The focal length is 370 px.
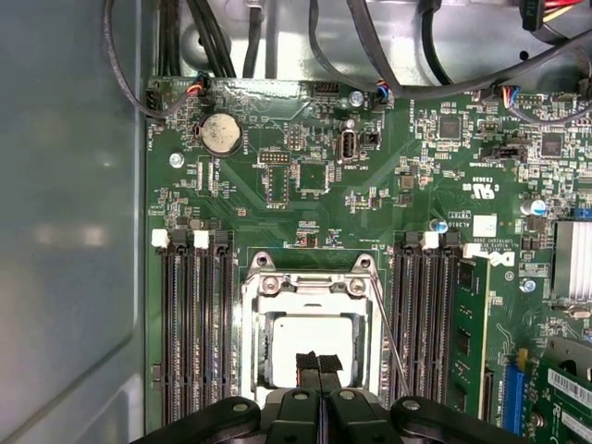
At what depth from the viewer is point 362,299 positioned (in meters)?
0.193

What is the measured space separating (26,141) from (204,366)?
140mm

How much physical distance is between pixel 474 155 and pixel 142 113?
0.586 feet

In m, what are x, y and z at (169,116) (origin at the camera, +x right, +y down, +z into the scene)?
(-0.067, -0.059, 0.193)

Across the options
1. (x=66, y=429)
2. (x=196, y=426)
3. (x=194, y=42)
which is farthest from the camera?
(x=194, y=42)

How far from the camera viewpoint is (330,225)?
0.198 metres

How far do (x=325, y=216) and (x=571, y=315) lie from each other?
0.151 metres

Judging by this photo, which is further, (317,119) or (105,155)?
(317,119)

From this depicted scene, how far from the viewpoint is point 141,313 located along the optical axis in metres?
0.196

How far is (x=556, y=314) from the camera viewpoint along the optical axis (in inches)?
8.09

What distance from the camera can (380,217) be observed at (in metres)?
0.199

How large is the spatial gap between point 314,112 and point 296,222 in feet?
0.196

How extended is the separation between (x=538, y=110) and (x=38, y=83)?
9.12 inches

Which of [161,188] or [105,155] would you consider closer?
[105,155]

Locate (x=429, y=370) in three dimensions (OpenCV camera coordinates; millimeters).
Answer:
(74, 79, 200)

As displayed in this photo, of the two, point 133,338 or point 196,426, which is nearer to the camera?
point 196,426

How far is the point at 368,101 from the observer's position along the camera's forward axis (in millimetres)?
196

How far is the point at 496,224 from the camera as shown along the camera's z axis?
202mm

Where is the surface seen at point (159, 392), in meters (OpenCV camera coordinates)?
(-0.075, 0.091, 0.199)

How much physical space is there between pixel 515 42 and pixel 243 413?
0.787ft

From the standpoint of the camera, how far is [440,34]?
20.6cm

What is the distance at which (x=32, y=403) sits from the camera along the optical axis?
112mm

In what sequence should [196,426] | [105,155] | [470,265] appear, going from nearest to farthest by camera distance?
[196,426]
[105,155]
[470,265]
